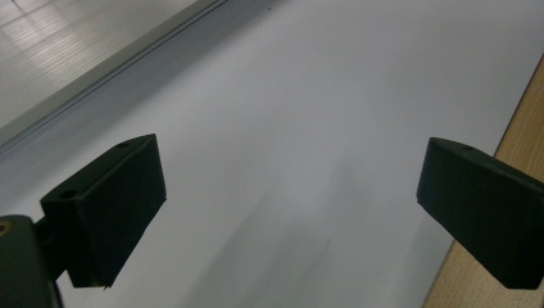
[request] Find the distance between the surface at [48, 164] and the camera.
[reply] Approximately 16.9 centimeters.
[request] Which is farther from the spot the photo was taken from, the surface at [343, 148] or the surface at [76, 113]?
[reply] The surface at [76, 113].
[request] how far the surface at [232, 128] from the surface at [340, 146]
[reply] Approximately 6.6 centimeters.
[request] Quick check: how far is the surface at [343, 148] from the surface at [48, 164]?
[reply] Approximately 17.9 centimeters.
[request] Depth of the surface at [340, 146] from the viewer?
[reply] Approximately 16.2 centimeters.
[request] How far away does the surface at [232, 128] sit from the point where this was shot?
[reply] Approximately 17.4 centimeters.
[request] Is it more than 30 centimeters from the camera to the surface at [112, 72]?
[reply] No.
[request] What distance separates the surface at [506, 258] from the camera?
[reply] Approximately 6.3 centimeters.
